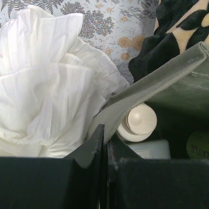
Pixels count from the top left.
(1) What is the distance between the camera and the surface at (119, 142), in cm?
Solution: 10.2
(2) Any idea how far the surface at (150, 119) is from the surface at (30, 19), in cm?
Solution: 32.8
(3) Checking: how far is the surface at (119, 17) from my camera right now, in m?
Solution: 0.448
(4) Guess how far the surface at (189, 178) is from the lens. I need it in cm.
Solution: 3.1
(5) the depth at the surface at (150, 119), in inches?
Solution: 9.9
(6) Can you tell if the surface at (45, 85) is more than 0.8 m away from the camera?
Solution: no
